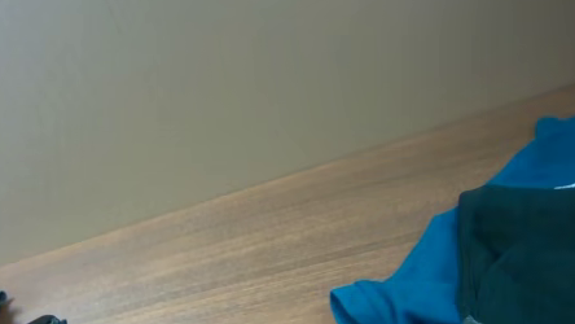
The surface at 295,200 has a depth from the camera of 553 mm.
When the surface at 250,241 and the surface at 311,92 are compared by camera distance, the farther is the surface at 311,92.
The range from the camera to the surface at 78,191 is 649 mm.
The image puts the surface at 334,148 at a depth of 612 mm.
The image puts the surface at 448,109 at a depth of 586 mm.
